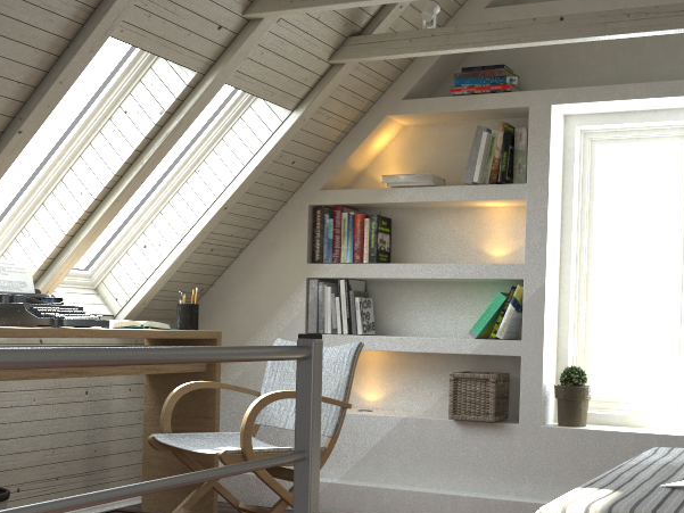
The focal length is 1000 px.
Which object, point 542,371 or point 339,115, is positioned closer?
point 542,371

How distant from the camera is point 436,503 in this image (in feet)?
13.6

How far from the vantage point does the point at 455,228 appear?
4.51 meters

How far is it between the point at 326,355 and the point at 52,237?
1137mm

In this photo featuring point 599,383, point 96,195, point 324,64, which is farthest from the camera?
point 599,383

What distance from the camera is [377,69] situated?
14.2ft

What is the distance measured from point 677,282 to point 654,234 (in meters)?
0.23

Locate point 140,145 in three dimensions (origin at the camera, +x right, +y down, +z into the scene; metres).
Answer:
(-0.71, -0.39, 3.68)

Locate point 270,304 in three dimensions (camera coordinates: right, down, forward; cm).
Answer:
(-33, 23, 470)

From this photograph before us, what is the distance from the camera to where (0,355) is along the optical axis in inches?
41.8

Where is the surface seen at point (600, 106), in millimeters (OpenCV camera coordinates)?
(1060, -614, 4123)

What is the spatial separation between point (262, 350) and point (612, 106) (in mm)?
2981

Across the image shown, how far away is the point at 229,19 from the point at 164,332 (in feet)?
3.98

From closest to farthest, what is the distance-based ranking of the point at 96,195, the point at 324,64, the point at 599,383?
the point at 96,195 → the point at 324,64 → the point at 599,383

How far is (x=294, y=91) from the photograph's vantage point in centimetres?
404

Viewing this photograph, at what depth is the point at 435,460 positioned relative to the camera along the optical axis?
425 cm

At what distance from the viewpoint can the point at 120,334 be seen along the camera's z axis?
3.70 meters

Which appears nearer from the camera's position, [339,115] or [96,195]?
[96,195]

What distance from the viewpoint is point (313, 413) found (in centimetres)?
163

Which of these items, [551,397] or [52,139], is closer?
[52,139]

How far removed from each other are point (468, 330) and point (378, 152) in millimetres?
935

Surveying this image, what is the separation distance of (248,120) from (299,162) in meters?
0.35

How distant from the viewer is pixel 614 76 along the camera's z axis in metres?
4.23
